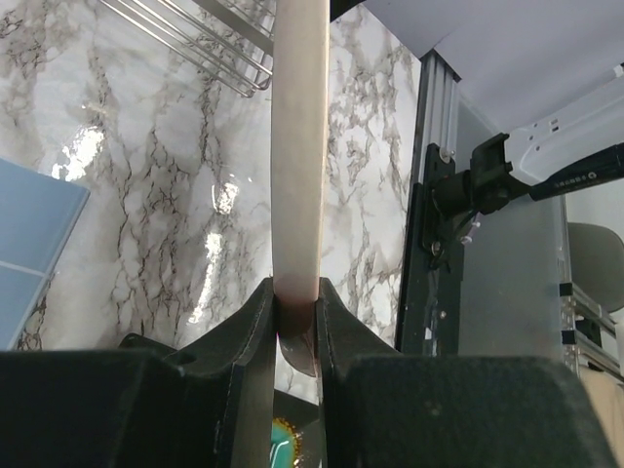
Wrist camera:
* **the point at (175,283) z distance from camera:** 13.1 inches
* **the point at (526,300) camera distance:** 29.5 inches
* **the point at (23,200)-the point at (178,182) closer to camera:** the point at (23,200)
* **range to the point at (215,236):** 14.5 inches
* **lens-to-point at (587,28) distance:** 25.3 inches
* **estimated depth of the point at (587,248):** 49.6 inches
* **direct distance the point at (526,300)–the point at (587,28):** 19.4 inches
